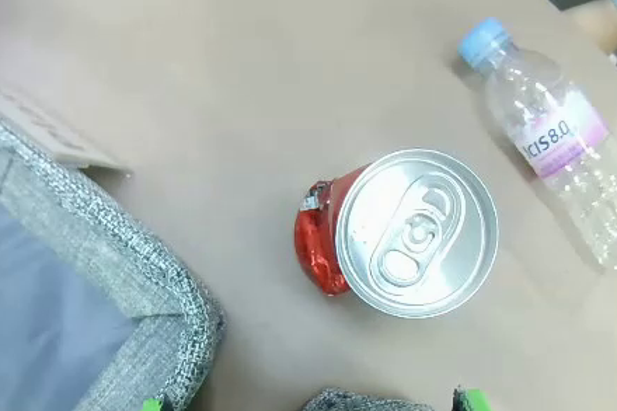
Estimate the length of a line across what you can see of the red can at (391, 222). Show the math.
True size ~ 4.9 cm
Edges: (369, 165), (429, 316)
Size in pixels = sqrt((429 - 369)**2 + (316 - 165)**2) = 162 px
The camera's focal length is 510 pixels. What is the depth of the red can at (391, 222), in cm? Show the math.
Distance from the camera = focal length * true size / size in pixels = 510 * 4.9 / 162 = 15.4 cm
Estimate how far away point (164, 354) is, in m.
0.213
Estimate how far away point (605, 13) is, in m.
0.330
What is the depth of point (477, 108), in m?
0.294
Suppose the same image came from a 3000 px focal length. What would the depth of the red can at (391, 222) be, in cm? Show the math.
Distance from the camera = focal length * true size / size in pixels = 3000 * 4.9 / 162 = 90.7 cm
